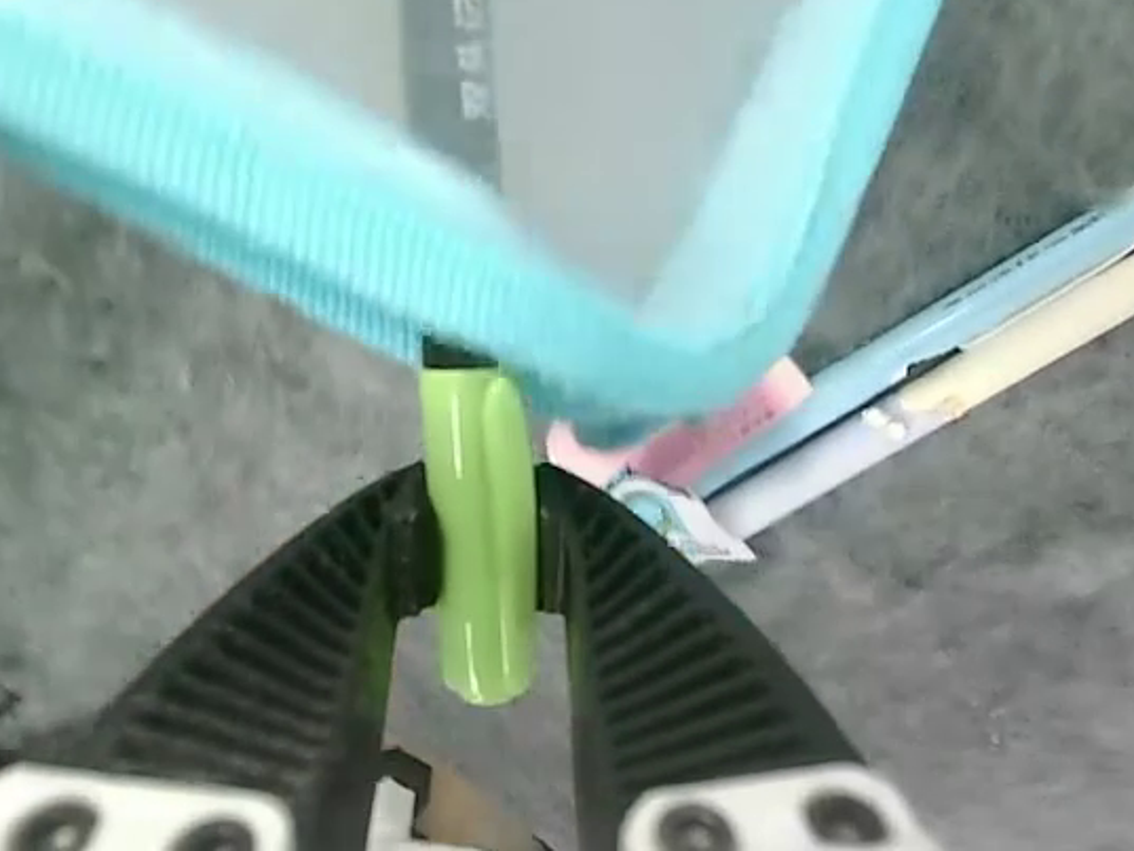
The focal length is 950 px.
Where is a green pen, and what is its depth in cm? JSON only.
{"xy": [480, 537], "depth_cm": 12.2}
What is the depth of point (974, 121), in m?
0.204
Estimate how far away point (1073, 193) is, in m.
0.210
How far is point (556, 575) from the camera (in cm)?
12.1
